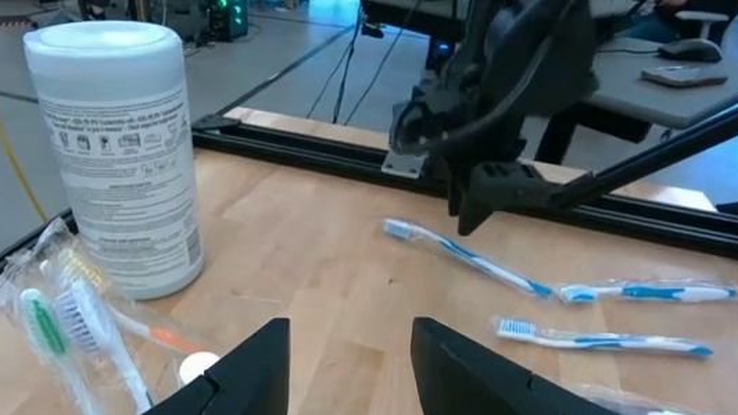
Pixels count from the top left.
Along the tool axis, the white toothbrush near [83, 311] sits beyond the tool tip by 5.7 cm.
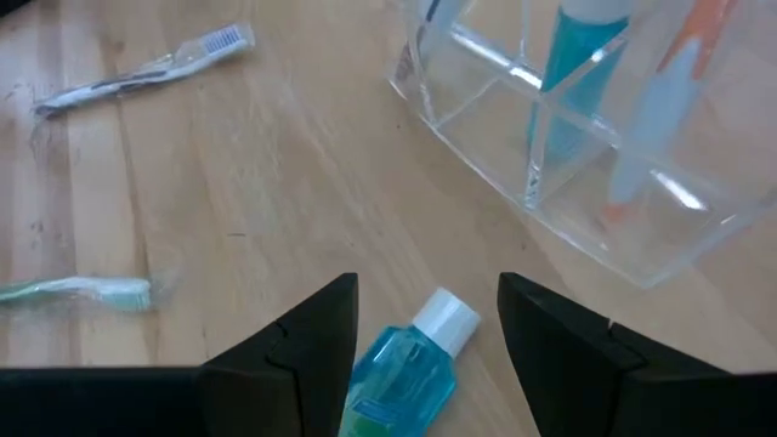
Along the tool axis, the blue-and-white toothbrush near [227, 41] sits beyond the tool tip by 20.2 cm.
